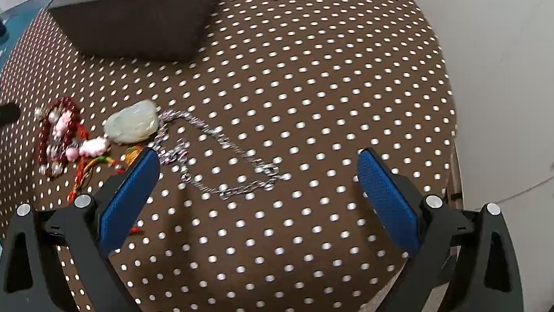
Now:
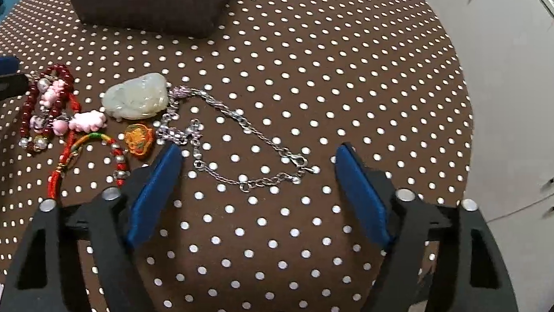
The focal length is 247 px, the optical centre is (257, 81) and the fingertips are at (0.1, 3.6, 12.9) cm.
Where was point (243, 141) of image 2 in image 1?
[222, 155]
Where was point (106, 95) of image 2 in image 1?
[107, 123]
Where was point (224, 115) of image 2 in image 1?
[204, 133]
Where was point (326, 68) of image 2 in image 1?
[299, 79]
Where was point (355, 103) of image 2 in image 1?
[327, 111]
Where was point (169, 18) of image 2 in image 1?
[153, 48]
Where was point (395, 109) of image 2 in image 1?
[368, 113]
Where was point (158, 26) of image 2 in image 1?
[147, 53]
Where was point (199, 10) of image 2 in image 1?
[178, 40]
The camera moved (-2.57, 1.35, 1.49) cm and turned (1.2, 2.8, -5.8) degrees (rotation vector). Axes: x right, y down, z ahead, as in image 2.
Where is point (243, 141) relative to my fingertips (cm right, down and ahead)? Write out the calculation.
In image 1: (222, 155)
Lens distortion: small
Corrected for the turn = (222, 155) rotated by (-1.2, -2.8, 5.8) degrees = (202, 157)
Shift in x = 202 - 243 = -41 px
Pixels from centre = 202 - 257 = -55 px
Depth = (focal length * move right - pixels from centre * move ahead) / shift = (247 * (-2.57) - (-55) * 1.49) / (-41) = (-634.79 - (-81.95)) / (-41) = -552.84 / (-41) = 13.5 cm
Right of the camera = (x - centre x) * depth / focal length = (243 - 257) * 13.5 / 247 = -0.8 cm
Down from the camera = (y - centre y) * depth / focal length = (141 - 81) * 13.5 / 247 = 3.3 cm
Offset = (right, down, depth) - fingertips = (-0.8, 3.3, 13.5) - (0.1, 3.6, 12.9) = (-0.9, -0.3, 0.6) cm
Between the fingers? maybe
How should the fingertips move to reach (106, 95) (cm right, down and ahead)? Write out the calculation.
In image 1: (107, 123)
Lens distortion: too large to triangulate
Depth: about 13.5 cm
Right of the camera: about -9.6 cm
Down from the camera: about 0.9 cm
Offset = (right, down, depth) - fingertips = (-9.6, 0.9, 13.5) - (0.1, 3.6, 12.9) = (-9.7, -2.7, 0.6) cm
Between the fingers? no
